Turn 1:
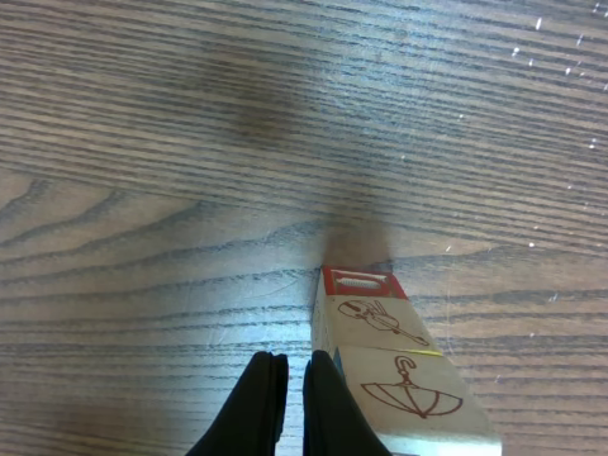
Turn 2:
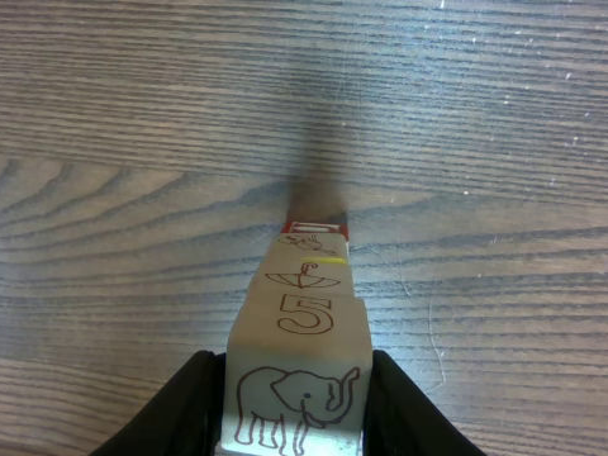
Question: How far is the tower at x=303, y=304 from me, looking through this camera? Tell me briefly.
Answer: 10.6 centimetres or so.

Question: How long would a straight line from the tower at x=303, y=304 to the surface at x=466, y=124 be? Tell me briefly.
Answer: Roughly 12.3 centimetres in a straight line.

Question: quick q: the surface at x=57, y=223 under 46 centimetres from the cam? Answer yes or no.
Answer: yes

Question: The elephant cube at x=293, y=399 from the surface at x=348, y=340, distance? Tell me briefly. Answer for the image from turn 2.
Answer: About 1.7 centimetres, straight-line.

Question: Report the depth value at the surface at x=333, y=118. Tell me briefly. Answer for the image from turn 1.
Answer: Roughly 15.0 centimetres.

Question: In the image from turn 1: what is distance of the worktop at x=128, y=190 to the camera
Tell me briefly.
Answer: It's about 15.5 centimetres away.

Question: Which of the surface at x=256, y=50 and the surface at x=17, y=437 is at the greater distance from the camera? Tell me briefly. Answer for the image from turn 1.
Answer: My answer is the surface at x=17, y=437.

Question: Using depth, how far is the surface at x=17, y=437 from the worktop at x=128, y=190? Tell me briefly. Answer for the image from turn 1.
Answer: Best guess: 13.8 centimetres.

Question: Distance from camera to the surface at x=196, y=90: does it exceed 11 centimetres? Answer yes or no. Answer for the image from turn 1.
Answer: yes

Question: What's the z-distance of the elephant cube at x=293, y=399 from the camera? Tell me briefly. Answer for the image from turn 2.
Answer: That's 8.4 centimetres.

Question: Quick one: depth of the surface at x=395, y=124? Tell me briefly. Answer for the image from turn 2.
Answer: Roughly 18.5 centimetres from the viewpoint.

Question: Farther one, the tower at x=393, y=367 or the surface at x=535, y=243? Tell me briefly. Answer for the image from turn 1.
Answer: The surface at x=535, y=243 is further away.

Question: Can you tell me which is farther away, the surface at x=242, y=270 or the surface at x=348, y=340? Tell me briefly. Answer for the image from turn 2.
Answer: The surface at x=242, y=270, I'd say.

